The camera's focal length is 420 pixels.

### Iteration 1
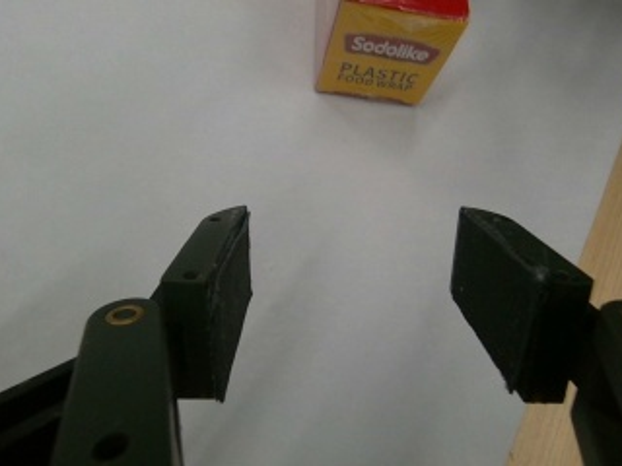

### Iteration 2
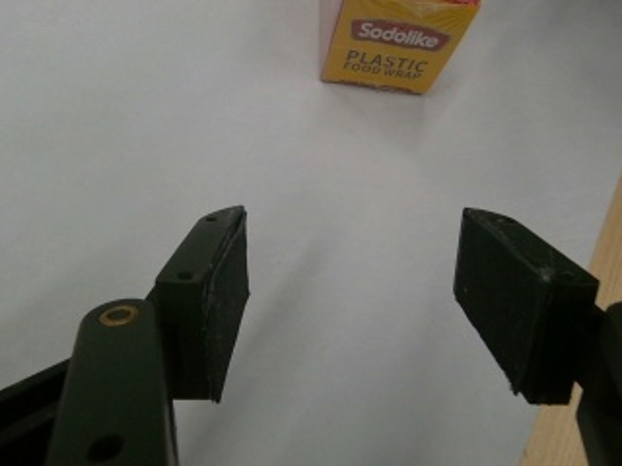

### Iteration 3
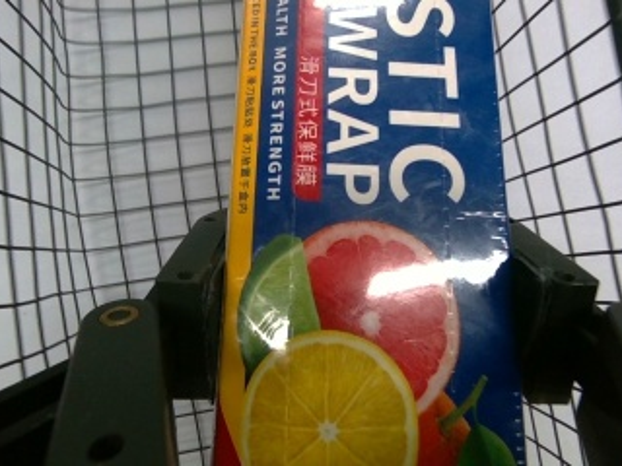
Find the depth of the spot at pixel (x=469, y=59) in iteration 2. about 22.0 centimetres
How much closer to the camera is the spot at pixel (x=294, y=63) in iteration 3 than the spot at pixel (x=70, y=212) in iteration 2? 7.0 centimetres
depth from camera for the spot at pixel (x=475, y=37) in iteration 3 about 8.9 centimetres
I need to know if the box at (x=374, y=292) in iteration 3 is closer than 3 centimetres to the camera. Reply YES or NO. NO
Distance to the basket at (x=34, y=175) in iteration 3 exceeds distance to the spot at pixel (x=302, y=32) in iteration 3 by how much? about 7.0 centimetres
